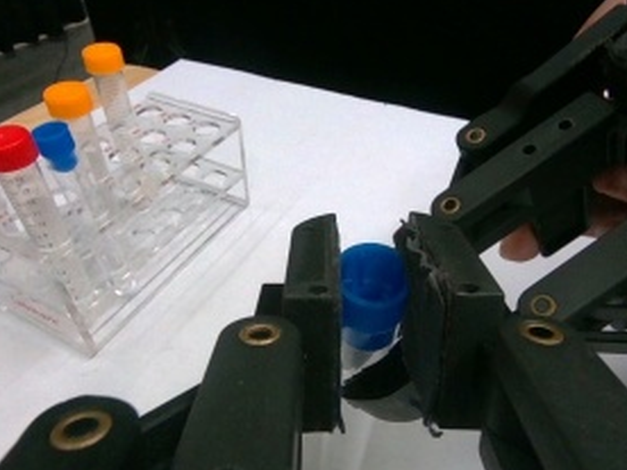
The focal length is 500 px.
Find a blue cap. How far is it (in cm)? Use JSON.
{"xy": [53, 132], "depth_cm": 22.1}
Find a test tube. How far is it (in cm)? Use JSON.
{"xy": [5, 144], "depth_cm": 19.6}
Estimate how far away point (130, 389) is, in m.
0.256
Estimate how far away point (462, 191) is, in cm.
12.9
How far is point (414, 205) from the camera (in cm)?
37.1
